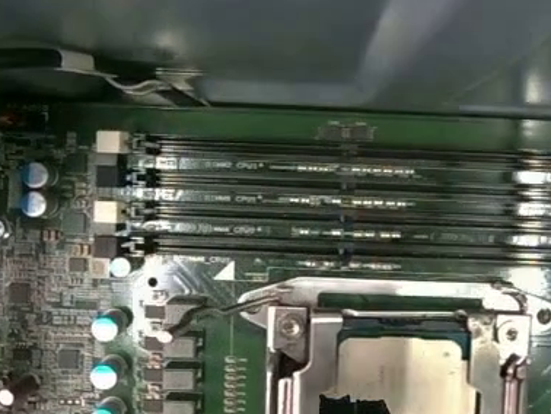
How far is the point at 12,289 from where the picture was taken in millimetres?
192

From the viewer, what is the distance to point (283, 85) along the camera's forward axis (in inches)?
6.38

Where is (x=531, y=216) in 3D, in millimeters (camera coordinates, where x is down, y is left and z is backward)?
(3, -82, -179)

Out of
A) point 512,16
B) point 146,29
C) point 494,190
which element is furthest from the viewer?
point 494,190

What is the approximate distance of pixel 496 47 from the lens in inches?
4.01

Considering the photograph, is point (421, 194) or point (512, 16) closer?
point (512, 16)

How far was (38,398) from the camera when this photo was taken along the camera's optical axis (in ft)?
0.64

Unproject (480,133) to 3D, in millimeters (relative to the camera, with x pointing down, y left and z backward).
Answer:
(-24, -65, -179)

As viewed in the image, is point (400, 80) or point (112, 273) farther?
point (112, 273)

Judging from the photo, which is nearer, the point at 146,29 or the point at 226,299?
the point at 146,29

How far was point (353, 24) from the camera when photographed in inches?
3.80

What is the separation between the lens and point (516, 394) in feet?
0.59

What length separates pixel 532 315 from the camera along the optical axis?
18.2 centimetres

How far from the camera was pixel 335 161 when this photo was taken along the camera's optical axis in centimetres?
18.3

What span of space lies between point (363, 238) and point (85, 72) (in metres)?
0.10

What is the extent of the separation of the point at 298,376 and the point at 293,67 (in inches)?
3.78

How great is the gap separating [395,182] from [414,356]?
0.06m

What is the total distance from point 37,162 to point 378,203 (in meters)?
0.11

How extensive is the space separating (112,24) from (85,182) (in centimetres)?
8.8

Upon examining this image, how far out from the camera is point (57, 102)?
0.19 meters

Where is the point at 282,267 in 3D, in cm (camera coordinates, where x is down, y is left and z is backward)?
(1.9, -0.2, -18.7)

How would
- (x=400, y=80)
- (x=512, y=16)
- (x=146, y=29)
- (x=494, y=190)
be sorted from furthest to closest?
(x=494, y=190)
(x=400, y=80)
(x=146, y=29)
(x=512, y=16)

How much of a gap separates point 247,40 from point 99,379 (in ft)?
0.40
